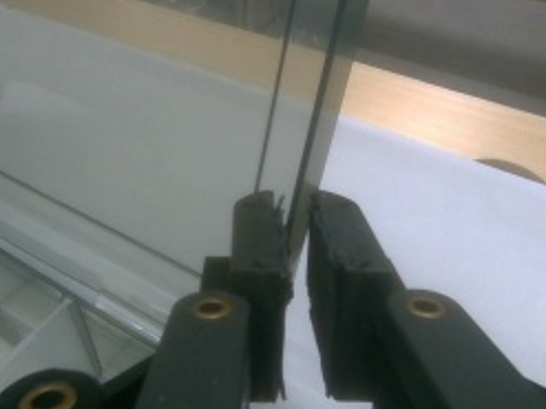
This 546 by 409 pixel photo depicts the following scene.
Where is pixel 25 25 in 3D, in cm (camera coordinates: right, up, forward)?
(-6.9, 5.0, 13.0)

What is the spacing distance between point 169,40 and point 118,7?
0.016 metres

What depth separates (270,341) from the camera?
78mm

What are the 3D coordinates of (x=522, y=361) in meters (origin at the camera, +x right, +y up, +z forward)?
(0.086, -0.054, 0.169)

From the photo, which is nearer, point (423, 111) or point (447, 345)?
point (447, 345)

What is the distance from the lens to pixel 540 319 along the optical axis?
0.595ft

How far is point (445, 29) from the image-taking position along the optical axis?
1.894 meters

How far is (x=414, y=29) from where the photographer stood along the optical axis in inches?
73.93

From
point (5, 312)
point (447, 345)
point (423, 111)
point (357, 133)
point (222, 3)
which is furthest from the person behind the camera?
point (423, 111)

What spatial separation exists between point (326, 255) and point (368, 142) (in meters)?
0.176

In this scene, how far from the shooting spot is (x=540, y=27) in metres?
1.957

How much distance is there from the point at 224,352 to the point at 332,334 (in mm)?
24

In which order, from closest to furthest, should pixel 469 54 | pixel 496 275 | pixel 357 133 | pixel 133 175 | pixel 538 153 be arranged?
pixel 133 175 < pixel 496 275 < pixel 357 133 < pixel 538 153 < pixel 469 54

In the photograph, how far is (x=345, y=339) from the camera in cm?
7.8

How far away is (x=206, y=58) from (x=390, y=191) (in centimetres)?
14.1

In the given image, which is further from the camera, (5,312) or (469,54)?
(469,54)

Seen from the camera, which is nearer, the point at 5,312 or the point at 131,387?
the point at 131,387

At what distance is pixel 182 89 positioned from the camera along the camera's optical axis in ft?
0.365

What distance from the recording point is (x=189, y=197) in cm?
12.4

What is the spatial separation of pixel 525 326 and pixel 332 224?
12.5cm

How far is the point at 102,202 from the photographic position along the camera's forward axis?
0.479 ft

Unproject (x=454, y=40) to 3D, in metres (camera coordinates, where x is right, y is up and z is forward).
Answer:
(0.681, 0.618, 1.837)
